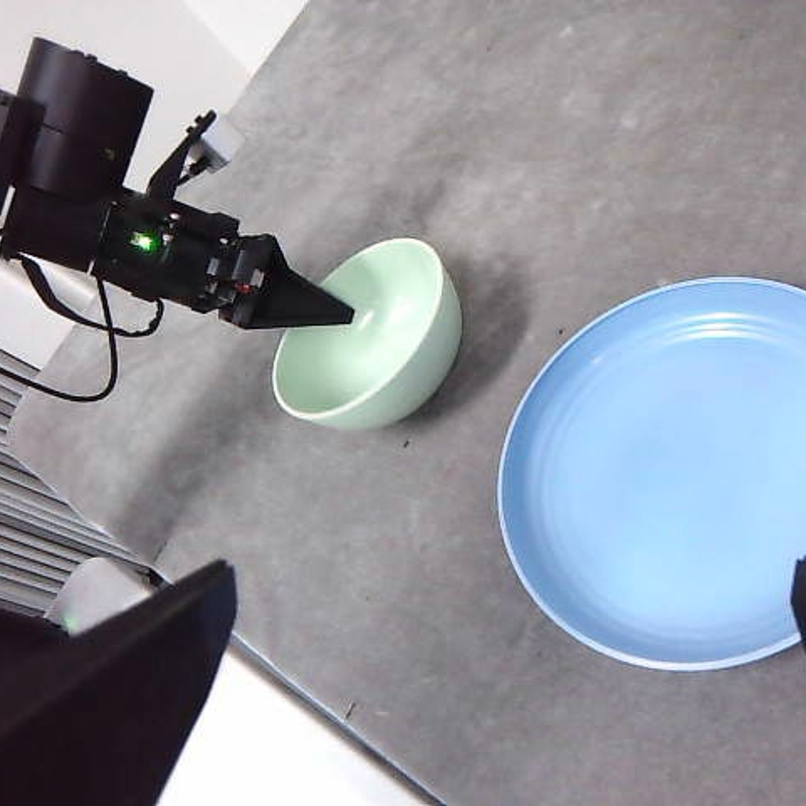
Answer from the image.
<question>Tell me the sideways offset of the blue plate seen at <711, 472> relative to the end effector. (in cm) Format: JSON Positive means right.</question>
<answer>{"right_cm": 9.6}</answer>
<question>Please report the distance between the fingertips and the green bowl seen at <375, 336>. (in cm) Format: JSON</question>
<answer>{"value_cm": 42.0}</answer>
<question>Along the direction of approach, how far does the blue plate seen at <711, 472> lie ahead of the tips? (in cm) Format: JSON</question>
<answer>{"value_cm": 22.7}</answer>
